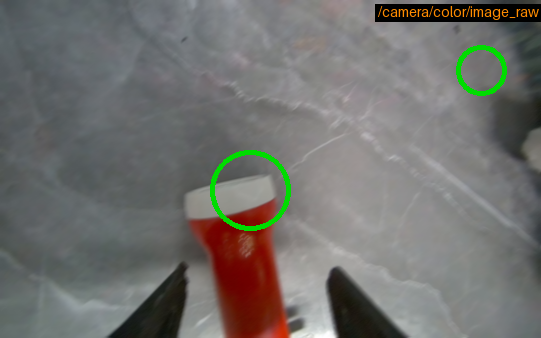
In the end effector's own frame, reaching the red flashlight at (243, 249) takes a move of 9 millimetres left, 11 millimetres up and 7 millimetres forward.
